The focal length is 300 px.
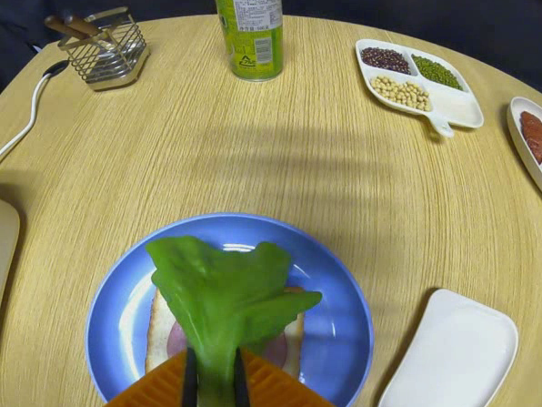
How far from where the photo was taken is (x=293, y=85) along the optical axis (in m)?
0.32

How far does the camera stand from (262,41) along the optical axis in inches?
10.43

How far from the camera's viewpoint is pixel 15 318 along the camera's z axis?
0.20m

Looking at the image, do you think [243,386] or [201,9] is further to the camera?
[201,9]

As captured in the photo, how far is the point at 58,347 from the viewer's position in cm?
19.2

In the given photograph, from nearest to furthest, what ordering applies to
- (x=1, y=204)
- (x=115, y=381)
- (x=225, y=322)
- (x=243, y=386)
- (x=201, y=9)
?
(x=243, y=386)
(x=225, y=322)
(x=115, y=381)
(x=1, y=204)
(x=201, y=9)

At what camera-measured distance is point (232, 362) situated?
12.5 centimetres

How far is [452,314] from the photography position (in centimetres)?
20.1

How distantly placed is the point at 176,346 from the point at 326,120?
0.27 m

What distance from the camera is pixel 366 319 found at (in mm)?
179

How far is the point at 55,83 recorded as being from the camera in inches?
14.57

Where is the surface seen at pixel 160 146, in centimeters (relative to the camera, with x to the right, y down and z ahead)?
(-11.2, -7.1, 29.0)

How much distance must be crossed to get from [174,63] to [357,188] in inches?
12.00

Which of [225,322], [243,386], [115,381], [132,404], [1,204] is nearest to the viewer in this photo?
[132,404]

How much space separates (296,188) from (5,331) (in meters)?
0.35

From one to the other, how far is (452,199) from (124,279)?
30.8 cm

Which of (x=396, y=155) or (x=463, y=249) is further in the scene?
(x=396, y=155)

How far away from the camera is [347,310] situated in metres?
0.19

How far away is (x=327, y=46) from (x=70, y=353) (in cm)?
51.6

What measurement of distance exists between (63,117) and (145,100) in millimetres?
130

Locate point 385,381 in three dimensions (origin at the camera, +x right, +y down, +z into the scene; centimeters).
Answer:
(10.2, 15.7, 18.7)

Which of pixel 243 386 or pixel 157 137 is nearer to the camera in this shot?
pixel 243 386

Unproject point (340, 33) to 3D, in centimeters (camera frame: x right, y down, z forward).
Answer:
(12.2, -30.1, 38.3)
